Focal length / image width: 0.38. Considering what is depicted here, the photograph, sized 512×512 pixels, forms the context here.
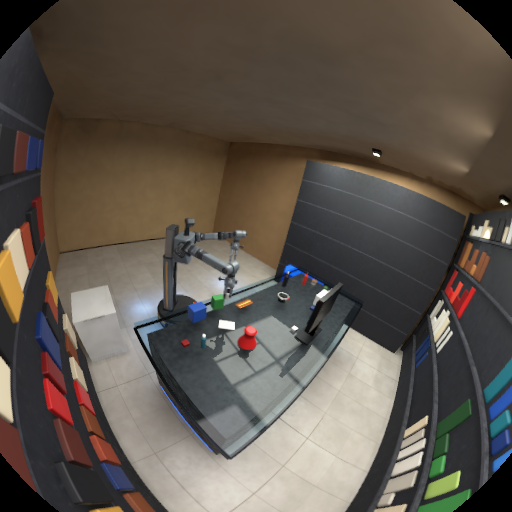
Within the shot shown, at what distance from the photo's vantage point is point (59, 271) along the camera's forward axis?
2.381 meters

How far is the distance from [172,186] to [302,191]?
10.849 ft

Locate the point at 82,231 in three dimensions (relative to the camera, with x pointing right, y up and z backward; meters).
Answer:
(-3.991, 0.563, -3.195)

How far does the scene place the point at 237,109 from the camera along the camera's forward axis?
7.166 feet

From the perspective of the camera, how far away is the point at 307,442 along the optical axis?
1.241m

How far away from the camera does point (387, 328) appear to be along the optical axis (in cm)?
266.3

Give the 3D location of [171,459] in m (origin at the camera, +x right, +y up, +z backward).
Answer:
(-0.707, -1.702, -0.864)

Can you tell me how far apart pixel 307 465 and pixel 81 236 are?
5.571m

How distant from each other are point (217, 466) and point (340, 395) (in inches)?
64.55

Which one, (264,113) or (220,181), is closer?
(264,113)

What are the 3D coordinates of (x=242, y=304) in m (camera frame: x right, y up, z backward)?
(-0.128, -0.460, -1.803)

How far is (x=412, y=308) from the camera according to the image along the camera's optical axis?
2348 mm

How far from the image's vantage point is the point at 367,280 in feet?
9.404

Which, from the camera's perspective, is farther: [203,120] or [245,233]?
[203,120]

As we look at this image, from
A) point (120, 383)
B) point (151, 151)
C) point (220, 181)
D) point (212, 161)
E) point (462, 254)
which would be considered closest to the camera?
point (120, 383)

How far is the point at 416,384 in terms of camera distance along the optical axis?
4.542 ft

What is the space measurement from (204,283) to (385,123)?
3.639 metres

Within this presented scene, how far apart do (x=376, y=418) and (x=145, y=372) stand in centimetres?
277.3

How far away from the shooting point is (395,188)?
7.624 feet

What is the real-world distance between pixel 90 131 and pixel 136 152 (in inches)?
50.33

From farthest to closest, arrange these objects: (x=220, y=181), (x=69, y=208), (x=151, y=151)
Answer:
1. (x=220, y=181)
2. (x=151, y=151)
3. (x=69, y=208)

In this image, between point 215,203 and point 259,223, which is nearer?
point 259,223

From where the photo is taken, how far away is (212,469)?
880 millimetres
